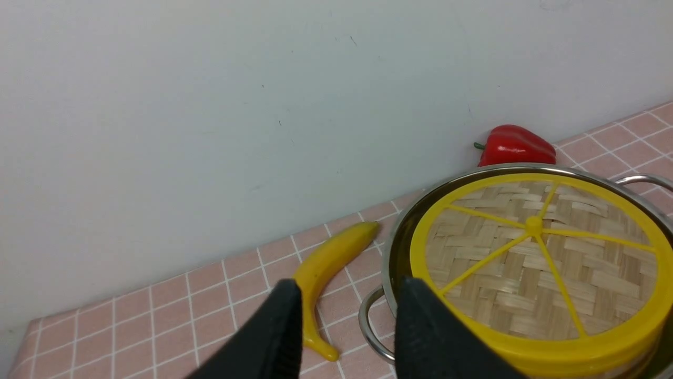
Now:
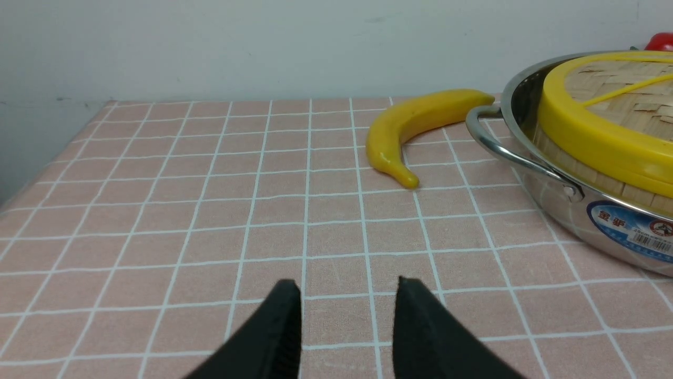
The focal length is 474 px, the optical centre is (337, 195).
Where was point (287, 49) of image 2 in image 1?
[186, 231]
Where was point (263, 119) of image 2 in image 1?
[185, 303]
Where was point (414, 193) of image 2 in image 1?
[338, 362]
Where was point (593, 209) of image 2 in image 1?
out of view
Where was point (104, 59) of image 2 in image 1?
[15, 294]
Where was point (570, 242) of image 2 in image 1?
out of view
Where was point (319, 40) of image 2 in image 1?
[212, 216]
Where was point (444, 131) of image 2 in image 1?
[346, 271]
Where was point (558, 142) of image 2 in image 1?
hidden
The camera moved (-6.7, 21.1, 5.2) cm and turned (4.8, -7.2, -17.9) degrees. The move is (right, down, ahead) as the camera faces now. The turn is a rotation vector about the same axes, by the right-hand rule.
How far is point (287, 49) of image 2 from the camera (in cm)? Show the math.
In image 1: (186, 231)
Lens distortion: small
With the camera's turn undone = (186, 231) rotated by (-4.8, 7.2, 17.9) degrees = (238, 231)
Shift in y = 231 - 49 = 182 px
Pixels from centre = 231 - 195 = 36 px
Depth = (focal length * move down - pixels from centre * move ahead) / shift = (474 * 21.1 - 36 * 5.2) / 182 = (10001.4 - 187.2) / 182 = 9814.2 / 182 = 53.9 cm
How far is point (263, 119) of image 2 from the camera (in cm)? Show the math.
In image 1: (185, 303)
Lens distortion: small
With the camera's turn undone = (185, 303) rotated by (-4.8, 7.2, 17.9) degrees = (214, 298)
Shift in y = 298 - 119 = 179 px
Pixels from centre = 298 - 195 = 103 px
Depth = (focal length * move down - pixels from centre * move ahead) / shift = (474 * 21.1 - 103 * 5.2) / 179 = (10001.4 - 535.6) / 179 = 9465.8 / 179 = 52.9 cm
